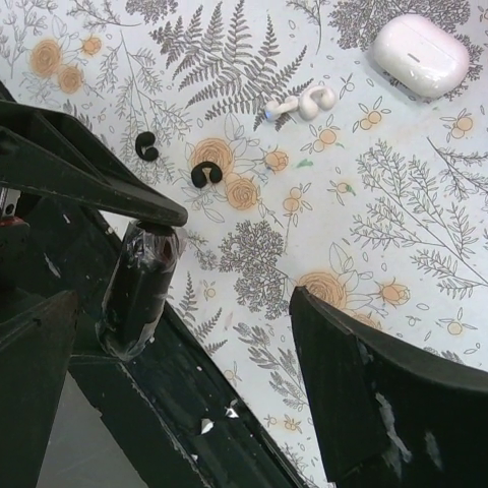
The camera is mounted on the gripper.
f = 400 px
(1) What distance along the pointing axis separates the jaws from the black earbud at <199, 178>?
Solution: Approx. 18.7 centimetres.
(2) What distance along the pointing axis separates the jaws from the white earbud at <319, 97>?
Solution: Approx. 21.3 centimetres.
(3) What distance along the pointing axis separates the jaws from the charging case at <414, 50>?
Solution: Approx. 20.4 centimetres.
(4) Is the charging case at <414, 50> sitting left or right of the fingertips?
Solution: Right, I think.
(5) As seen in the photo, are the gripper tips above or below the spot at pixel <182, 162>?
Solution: In the photo, the gripper tips are below the spot at pixel <182, 162>.
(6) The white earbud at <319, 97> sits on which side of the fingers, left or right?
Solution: Right.
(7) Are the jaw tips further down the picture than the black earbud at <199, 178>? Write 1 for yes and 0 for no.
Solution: 1.
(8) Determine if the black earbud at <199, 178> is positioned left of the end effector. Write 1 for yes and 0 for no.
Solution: 0
